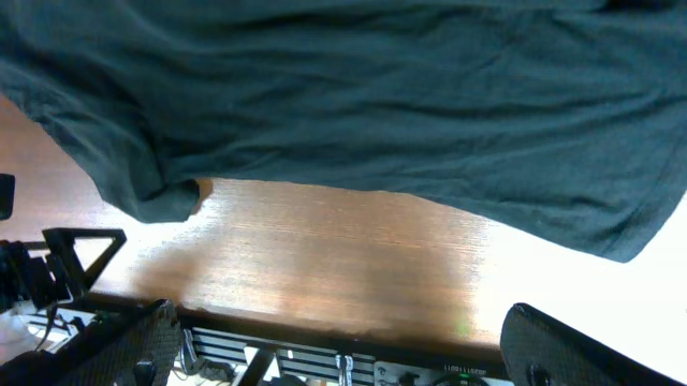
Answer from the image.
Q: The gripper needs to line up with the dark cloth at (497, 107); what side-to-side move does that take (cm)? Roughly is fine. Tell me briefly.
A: Just about 13 centimetres to the right.
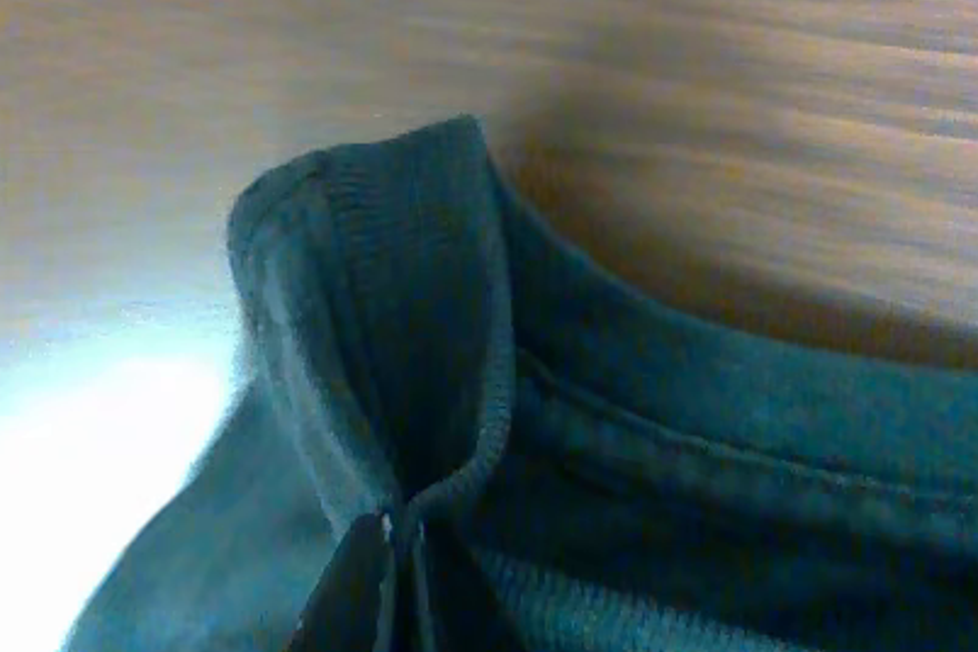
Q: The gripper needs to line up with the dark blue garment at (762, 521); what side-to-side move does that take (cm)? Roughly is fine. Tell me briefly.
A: Just about 6 centimetres to the right.
